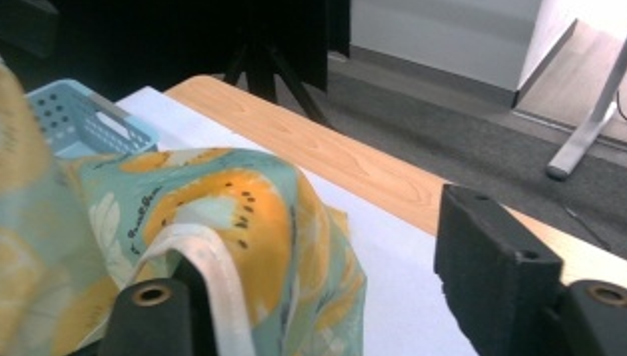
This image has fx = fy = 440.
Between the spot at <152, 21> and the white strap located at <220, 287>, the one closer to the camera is the white strap located at <220, 287>.
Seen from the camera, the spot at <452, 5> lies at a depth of 159.5 centimetres.
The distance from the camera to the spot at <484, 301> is 7.7 centimetres.
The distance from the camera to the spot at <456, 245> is 8.8 centimetres.
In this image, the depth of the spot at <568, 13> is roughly 180.4 centimetres.
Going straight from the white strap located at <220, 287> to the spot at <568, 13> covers 214.6 centimetres.
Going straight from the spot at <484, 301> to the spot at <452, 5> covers 171.7 centimetres.
